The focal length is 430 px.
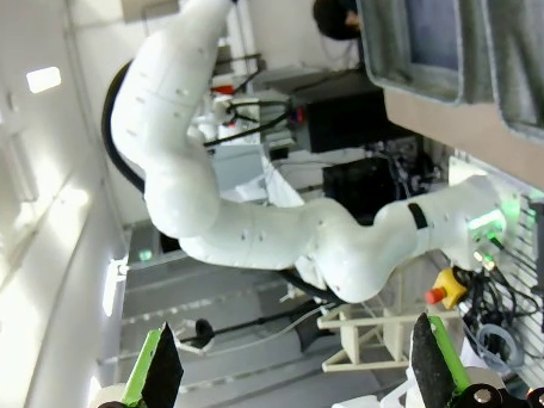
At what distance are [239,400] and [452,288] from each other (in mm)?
3236

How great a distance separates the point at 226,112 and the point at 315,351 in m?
2.881

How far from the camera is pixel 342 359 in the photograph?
2.568 m

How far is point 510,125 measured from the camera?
1.473 feet

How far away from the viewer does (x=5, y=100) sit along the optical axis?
9.951 feet

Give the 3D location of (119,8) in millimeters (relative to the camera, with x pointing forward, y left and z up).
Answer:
(4989, 1934, 2509)

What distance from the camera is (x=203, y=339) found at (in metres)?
2.024

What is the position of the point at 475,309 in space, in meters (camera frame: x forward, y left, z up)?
(0.940, -0.483, -0.247)

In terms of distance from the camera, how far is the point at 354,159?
309.0cm

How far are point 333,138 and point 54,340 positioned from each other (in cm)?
255.2

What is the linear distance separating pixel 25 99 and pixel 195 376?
306.3 centimetres

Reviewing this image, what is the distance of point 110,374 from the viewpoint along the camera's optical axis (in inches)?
144.38

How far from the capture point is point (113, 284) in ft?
15.924

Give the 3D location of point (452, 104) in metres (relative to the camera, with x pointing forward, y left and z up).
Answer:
(0.550, -0.245, 0.137)

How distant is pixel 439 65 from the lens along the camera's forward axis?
0.672 metres

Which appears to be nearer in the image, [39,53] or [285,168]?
[285,168]

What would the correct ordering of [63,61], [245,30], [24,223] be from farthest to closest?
[245,30]
[63,61]
[24,223]

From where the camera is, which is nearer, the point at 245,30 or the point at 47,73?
the point at 47,73

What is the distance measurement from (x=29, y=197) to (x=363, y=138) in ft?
8.719

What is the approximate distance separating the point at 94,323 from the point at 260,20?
3.818 metres

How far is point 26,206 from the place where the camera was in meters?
3.070

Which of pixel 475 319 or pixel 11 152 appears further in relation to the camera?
pixel 11 152

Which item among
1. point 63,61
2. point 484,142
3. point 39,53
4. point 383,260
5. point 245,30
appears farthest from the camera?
point 245,30
